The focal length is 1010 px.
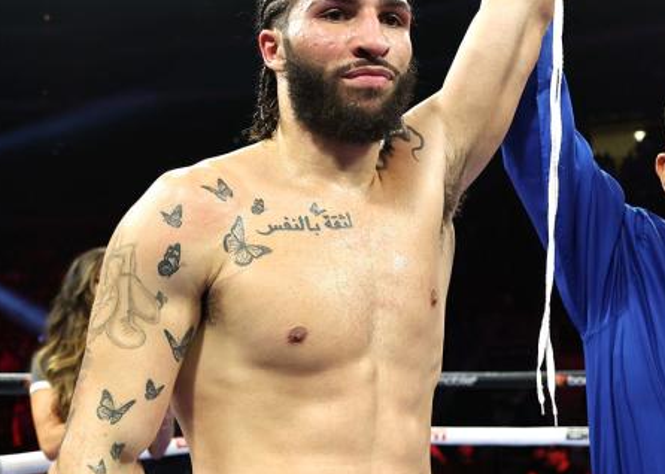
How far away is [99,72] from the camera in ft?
41.4

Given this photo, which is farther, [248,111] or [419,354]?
[248,111]

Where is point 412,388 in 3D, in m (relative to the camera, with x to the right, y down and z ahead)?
(0.11, 0.20, 1.38)

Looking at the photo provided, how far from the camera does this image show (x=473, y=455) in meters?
7.23

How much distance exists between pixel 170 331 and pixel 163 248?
0.35 feet

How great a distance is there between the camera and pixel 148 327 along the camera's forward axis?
1.28 m

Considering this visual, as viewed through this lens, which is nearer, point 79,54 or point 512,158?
point 512,158

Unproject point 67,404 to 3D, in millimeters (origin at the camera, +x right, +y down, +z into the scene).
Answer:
(-765, 482, 2975)

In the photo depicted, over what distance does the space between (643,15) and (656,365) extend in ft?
30.6

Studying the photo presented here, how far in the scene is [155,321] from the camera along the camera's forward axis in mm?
1282

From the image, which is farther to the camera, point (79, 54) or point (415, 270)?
point (79, 54)

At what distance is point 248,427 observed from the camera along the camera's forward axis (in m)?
1.29

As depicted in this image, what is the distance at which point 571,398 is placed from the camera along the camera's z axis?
767 cm

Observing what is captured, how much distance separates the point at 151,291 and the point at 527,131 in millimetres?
799

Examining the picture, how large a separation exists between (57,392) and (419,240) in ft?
6.10

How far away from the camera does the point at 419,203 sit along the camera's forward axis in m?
1.48

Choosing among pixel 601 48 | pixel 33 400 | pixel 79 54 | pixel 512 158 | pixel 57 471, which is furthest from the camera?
pixel 79 54

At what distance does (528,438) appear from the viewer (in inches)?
124

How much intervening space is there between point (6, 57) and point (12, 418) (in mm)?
5773

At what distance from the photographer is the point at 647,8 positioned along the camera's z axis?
1019 cm

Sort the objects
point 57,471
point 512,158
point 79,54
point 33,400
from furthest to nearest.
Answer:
point 79,54, point 33,400, point 512,158, point 57,471

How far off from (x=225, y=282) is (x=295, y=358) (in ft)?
0.43

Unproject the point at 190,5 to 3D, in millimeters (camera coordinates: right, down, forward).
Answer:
(-1721, -2803, 12069)
